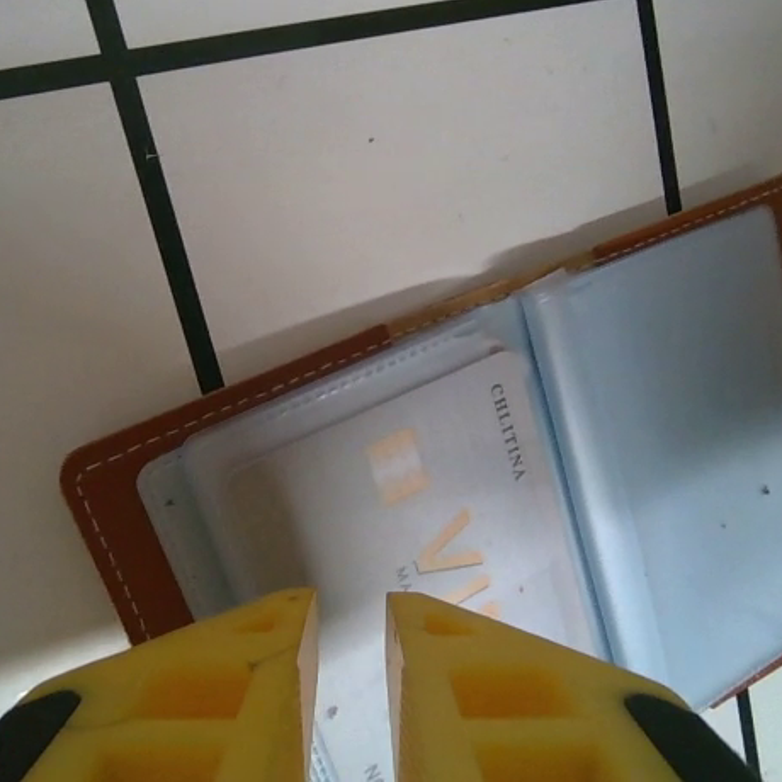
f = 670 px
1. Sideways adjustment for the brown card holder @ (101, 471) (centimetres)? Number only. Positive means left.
3.8
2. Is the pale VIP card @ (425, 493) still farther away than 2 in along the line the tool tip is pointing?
no
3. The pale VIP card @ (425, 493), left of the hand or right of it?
right
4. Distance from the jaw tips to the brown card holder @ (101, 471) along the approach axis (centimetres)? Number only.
1.6
